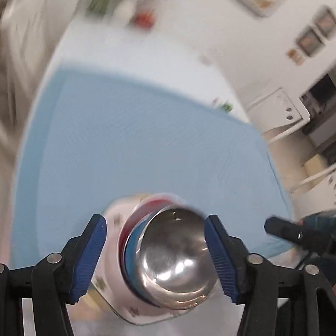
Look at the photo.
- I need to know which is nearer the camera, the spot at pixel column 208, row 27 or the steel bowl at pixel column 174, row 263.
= steel bowl at pixel column 174, row 263
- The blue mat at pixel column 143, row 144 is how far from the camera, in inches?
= 16.6
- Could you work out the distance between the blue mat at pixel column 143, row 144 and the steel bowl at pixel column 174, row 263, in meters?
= 0.287
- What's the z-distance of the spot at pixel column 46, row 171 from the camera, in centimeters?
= 28.5
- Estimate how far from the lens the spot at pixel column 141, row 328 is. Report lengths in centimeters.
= 23.6
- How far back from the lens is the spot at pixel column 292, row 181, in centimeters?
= 248.9
